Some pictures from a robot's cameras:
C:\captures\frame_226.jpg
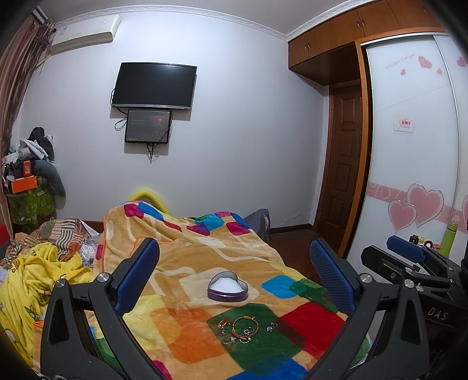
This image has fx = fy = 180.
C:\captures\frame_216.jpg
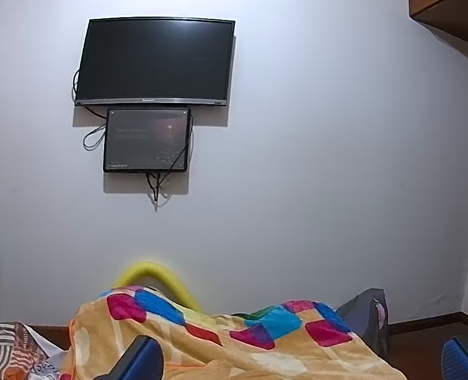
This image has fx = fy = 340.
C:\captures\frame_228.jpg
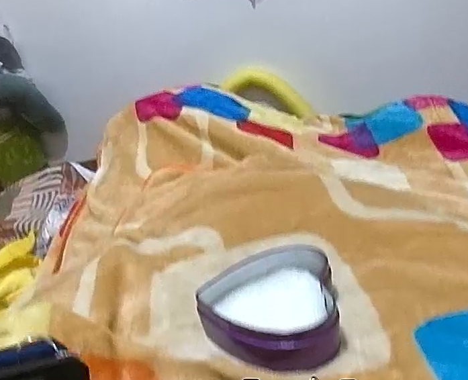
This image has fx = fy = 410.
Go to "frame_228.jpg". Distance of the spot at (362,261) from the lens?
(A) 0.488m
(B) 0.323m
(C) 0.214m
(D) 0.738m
B
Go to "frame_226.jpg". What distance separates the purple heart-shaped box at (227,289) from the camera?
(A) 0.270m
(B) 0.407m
B
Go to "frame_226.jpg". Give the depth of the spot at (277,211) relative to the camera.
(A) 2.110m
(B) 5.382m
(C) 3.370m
A
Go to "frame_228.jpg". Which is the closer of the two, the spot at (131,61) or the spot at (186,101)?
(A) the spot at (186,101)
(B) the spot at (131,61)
A
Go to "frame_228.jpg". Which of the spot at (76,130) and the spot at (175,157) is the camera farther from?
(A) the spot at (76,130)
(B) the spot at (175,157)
A
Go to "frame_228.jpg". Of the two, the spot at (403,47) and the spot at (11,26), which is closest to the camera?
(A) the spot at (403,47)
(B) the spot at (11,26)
A
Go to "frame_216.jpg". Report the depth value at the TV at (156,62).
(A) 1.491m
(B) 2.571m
A
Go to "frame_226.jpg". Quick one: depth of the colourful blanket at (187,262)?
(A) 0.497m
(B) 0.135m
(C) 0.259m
A
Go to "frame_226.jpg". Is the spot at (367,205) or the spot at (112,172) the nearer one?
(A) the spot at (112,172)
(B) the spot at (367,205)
B
